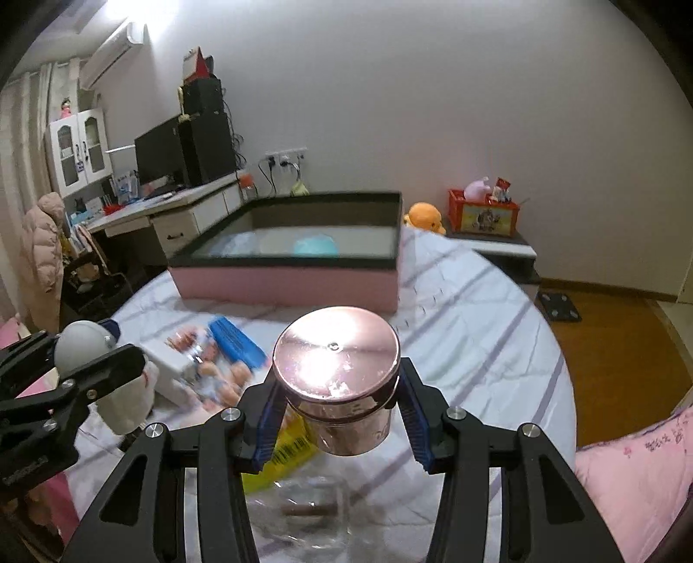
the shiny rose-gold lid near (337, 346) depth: 9 cm
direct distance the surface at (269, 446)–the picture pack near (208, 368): 12 cm
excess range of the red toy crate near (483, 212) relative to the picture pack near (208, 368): 86 cm
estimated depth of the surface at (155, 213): 100 cm
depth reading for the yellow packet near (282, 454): 13 cm
